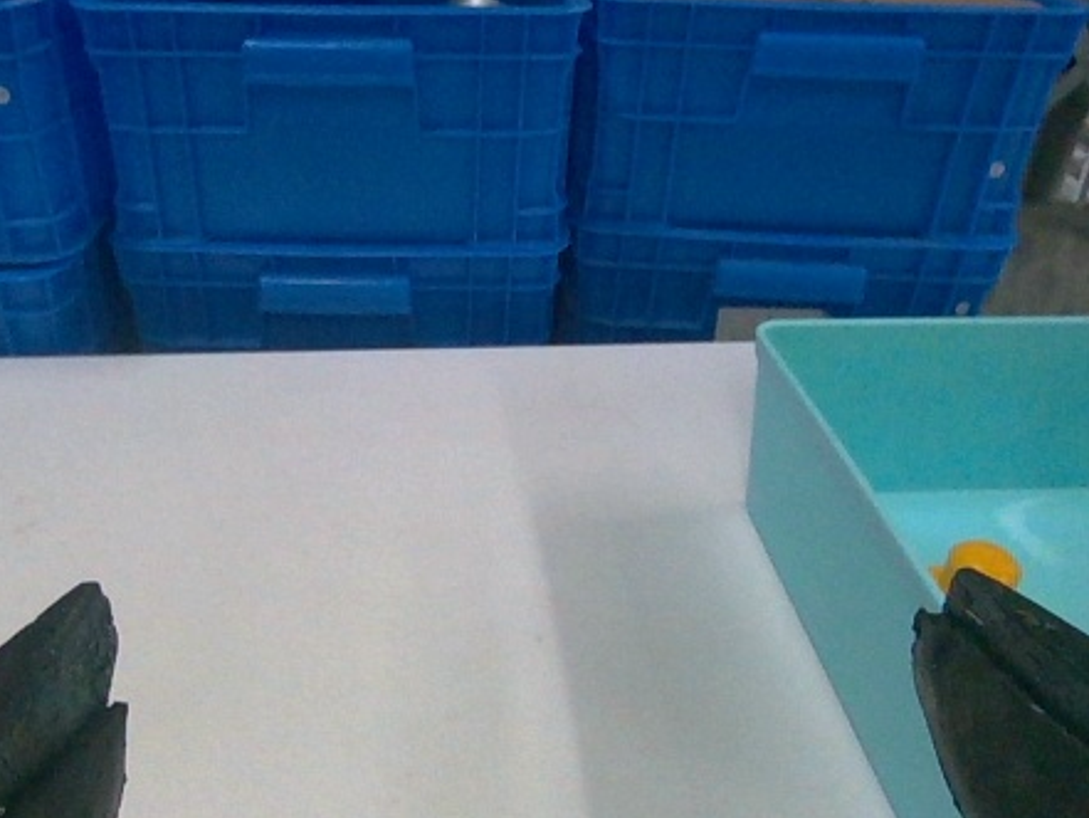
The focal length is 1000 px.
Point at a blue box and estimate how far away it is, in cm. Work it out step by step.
Position in the image: (396, 114)
Edge pixels: (101, 79), (568, 85)
Size in pixels = sqrt((568 - 101)^2 + (85 - 79)^2) = 467 px
Real size: about 28.9 cm
Depth = focal length * real size / size in pixels = 1000 * 28.9 / 467 = 61.9 cm
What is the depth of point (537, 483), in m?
0.53
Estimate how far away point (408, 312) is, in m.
0.69
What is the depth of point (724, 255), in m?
0.71
